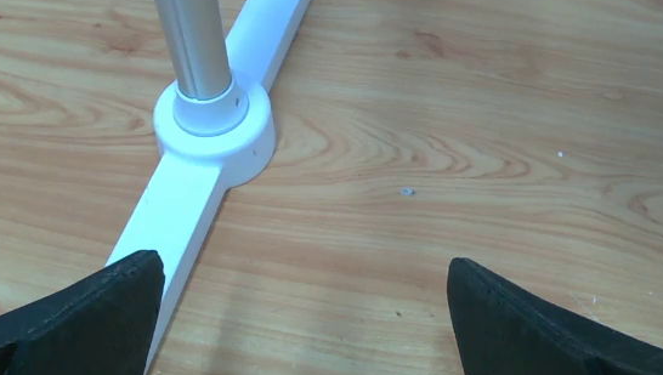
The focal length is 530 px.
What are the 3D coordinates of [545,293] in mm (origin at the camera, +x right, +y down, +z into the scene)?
(92, 46, 231)

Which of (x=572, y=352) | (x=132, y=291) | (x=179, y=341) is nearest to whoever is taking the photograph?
(x=572, y=352)

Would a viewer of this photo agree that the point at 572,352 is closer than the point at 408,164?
Yes

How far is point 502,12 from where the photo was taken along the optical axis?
33.1 cm

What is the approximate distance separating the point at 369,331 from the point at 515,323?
121mm

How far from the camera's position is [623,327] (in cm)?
22.3

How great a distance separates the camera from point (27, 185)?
0.25 m

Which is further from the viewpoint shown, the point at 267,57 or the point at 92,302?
the point at 267,57

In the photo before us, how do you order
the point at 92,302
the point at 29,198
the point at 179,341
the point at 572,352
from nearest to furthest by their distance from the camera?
the point at 572,352 → the point at 92,302 → the point at 179,341 → the point at 29,198

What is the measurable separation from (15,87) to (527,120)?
11.23 inches

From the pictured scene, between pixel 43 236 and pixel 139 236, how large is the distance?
0.06 m

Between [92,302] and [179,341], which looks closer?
[92,302]

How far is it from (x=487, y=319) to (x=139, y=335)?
0.09 m

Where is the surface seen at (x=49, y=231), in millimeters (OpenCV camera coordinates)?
(-134, 21, 239)

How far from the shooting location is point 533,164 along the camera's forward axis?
0.27 metres

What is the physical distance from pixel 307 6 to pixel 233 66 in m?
0.09

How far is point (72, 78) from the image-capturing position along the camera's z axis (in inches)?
11.57

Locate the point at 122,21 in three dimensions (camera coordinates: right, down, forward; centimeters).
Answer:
(-13.1, -10.4, 32.1)

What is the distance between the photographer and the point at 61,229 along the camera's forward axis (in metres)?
0.24

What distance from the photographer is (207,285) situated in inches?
8.97

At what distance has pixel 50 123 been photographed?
27.6cm

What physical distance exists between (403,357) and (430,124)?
12.5 centimetres

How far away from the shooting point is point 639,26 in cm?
32.7
